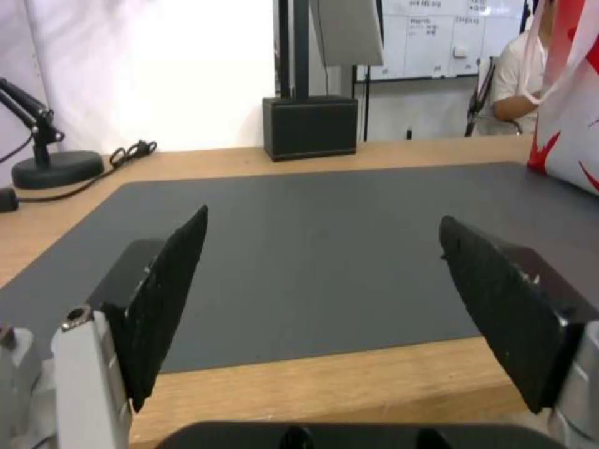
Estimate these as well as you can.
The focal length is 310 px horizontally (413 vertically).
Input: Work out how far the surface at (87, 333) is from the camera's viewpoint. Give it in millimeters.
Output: 70 mm
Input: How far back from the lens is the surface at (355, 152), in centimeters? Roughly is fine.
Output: 72 cm
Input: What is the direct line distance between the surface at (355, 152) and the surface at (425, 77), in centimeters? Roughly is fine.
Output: 255 cm
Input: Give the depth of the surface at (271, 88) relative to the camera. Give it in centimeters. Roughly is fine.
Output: 78 cm
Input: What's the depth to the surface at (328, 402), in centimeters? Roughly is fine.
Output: 20 cm
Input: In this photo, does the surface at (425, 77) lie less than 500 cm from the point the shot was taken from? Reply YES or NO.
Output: YES
